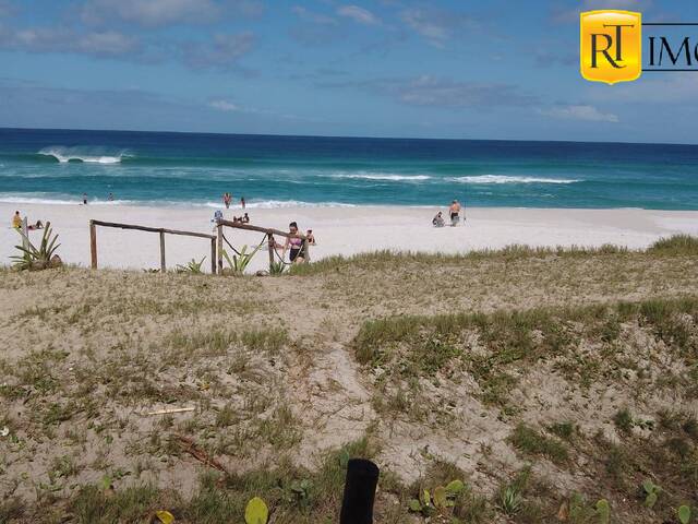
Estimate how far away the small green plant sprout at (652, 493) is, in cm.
665.2
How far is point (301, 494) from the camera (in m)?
5.930
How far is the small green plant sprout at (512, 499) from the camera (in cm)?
618.4
